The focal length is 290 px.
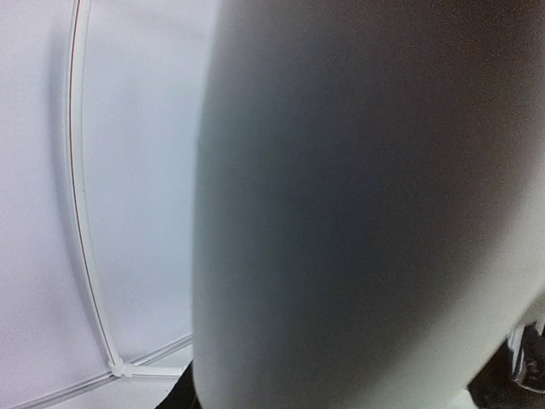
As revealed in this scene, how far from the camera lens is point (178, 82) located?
1.825 feet

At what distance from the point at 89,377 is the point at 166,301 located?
29.1 cm

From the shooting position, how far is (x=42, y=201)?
0.420 metres

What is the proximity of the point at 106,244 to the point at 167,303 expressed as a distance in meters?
0.240

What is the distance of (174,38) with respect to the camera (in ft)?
1.694

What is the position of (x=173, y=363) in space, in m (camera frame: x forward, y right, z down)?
(0.603, -0.223, 0.398)

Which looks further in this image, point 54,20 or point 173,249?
point 173,249

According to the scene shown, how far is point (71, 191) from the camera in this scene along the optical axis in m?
0.456

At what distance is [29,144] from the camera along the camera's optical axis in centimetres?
38.4

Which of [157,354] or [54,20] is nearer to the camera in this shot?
[54,20]

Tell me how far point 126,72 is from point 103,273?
15.98 inches

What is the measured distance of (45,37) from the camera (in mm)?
346

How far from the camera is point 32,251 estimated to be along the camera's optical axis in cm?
42.2

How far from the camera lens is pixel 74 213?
1.535 ft

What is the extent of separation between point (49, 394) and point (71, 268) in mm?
346

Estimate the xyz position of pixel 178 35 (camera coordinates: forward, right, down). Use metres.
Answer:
(0.521, -0.181, -0.341)
